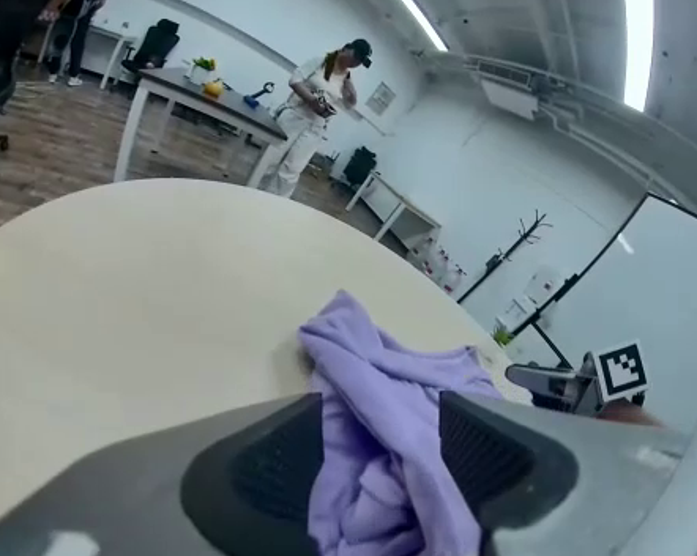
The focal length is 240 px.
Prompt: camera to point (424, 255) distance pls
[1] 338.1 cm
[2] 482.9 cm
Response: 1

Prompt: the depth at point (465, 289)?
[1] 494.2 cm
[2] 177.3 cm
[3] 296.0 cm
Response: 3

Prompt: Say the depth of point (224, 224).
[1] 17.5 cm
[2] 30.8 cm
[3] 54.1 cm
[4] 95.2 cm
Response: 2

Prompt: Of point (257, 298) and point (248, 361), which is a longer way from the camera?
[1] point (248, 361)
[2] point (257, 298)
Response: 2

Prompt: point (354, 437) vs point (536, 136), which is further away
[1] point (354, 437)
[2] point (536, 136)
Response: 2

